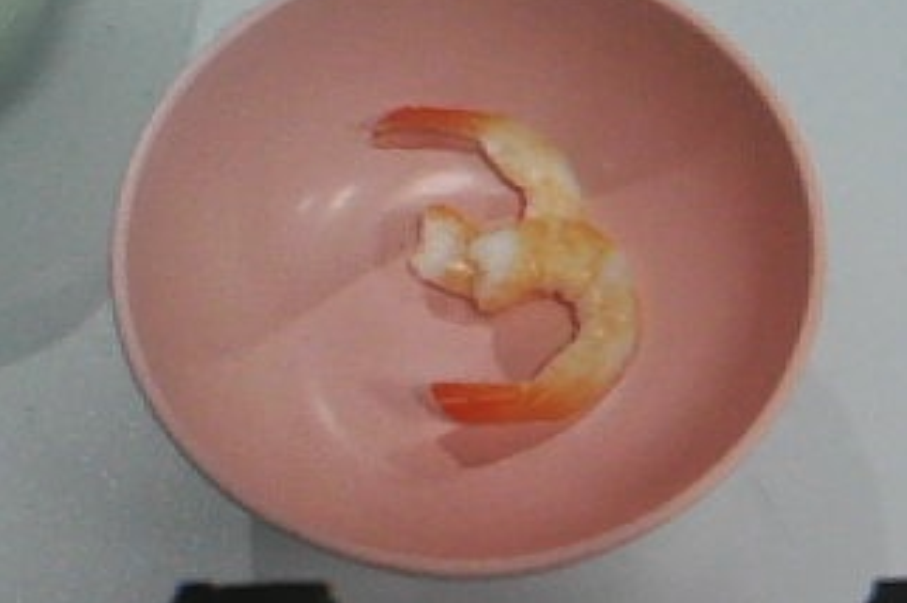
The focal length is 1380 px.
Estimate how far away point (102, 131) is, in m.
0.343
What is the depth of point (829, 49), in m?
0.364
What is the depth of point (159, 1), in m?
0.361
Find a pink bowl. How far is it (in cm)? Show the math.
Position in the image: (283, 331)
Opposite edges: (232, 496), (702, 25)
Span in the image = √((702 - 232)² + (496 - 25)²) = 665 px
Real span ≈ 13.6 cm
Depth = focal length · real span / span in the image = 1380 · 13.6 / 665 = 28.2 cm
